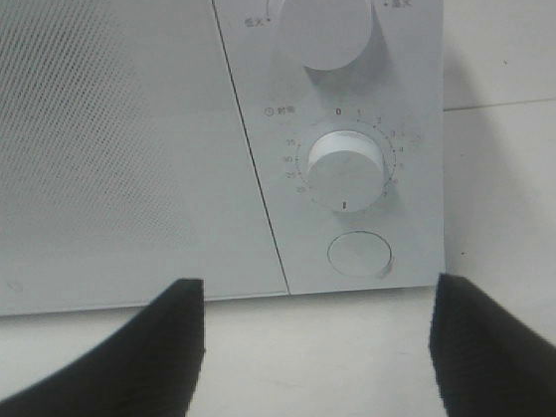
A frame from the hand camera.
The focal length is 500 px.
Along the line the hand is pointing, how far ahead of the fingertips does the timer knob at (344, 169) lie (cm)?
Approx. 11.4 cm
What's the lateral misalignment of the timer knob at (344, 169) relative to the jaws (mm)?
15 mm to the right
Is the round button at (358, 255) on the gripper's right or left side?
Right
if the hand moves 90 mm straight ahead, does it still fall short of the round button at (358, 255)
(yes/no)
Yes
